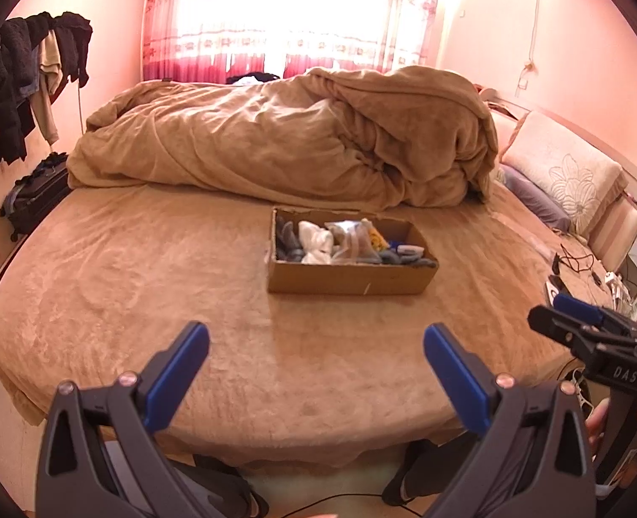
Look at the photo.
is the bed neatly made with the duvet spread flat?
No, the duvet is bunched up across the far side of the bed.

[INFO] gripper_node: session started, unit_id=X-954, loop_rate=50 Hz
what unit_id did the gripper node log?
X-954

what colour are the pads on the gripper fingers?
Blue

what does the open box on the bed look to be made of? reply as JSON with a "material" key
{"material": "cardboard"}

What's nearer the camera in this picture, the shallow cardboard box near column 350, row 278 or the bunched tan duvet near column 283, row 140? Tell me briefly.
The shallow cardboard box is closer.

